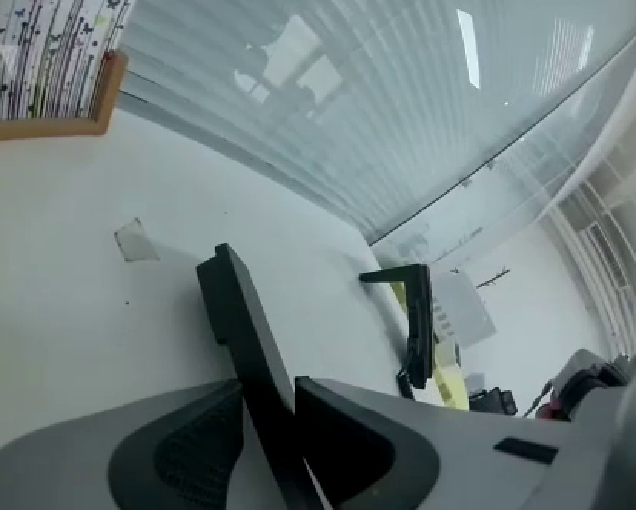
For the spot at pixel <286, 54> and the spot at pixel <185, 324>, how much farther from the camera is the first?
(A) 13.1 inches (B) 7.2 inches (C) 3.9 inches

C

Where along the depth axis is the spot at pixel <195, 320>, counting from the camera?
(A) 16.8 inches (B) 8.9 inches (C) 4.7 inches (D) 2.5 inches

C

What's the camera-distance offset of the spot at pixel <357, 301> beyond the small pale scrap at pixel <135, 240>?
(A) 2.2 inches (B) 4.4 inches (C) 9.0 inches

C

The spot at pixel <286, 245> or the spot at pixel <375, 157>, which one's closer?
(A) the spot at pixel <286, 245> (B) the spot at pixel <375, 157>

A

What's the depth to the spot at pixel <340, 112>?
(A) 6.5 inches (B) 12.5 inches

B

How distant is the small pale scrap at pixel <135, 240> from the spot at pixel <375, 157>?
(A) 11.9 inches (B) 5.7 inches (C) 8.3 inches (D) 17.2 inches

D

